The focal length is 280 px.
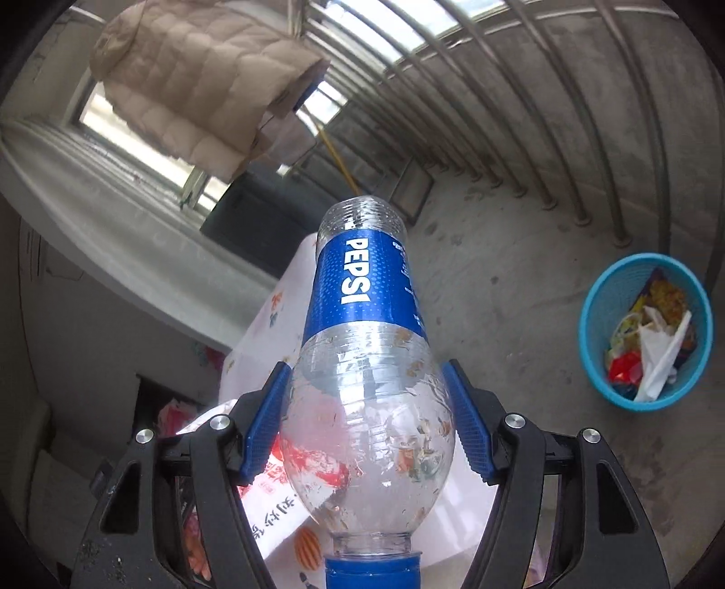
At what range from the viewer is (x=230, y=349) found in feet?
3.372

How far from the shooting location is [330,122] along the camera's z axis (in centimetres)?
138.4

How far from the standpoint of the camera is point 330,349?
0.103 m

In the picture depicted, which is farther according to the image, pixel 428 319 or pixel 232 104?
pixel 428 319

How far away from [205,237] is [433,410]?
3.967 feet

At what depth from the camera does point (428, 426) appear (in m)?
0.083

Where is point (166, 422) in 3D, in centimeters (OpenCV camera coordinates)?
(-192.1, 117.7, 190.1)

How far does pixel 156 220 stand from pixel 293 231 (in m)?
0.606

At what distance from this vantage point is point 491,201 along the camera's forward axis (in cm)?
95.2

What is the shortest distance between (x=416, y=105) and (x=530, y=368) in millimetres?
989

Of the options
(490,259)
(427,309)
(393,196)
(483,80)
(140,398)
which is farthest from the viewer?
(140,398)

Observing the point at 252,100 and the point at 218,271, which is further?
the point at 218,271

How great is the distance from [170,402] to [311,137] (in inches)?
101.01

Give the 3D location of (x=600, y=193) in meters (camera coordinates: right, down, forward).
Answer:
(0.679, -0.308, 0.571)

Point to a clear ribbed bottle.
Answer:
(362, 344)

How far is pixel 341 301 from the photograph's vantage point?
0.394 feet

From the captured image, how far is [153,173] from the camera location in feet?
4.211

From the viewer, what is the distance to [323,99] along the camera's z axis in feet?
4.281
